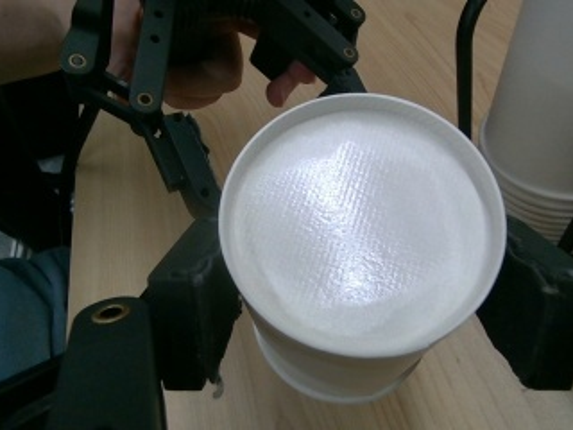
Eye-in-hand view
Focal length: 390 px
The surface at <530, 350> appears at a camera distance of 6.9 cm.
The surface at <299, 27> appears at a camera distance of 16.6 cm.
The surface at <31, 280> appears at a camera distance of 33.3 cm.
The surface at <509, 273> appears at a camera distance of 7.5 cm.
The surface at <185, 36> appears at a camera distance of 17.8 cm.
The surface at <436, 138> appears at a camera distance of 8.4 cm.
